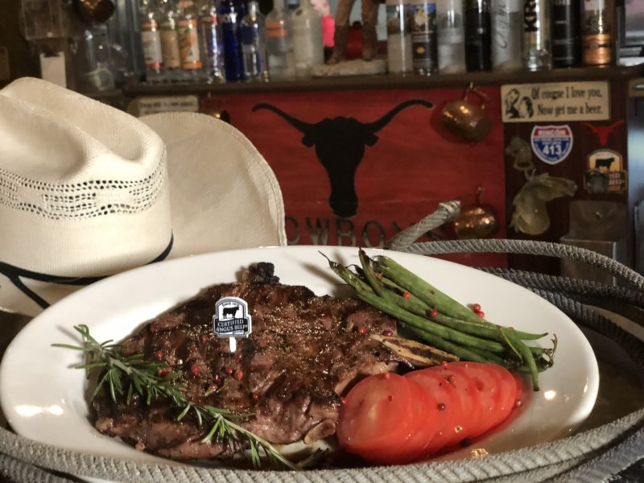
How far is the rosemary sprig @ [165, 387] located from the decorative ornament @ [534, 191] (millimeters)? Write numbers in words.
Nine hundred seventy millimetres
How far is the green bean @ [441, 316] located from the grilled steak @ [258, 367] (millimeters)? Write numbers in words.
One hundred twenty-seven millimetres
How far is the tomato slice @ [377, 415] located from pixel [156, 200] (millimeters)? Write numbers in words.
Three hundred seventy millimetres
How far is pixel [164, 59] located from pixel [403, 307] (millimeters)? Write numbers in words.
One thousand two hundred forty-eight millimetres
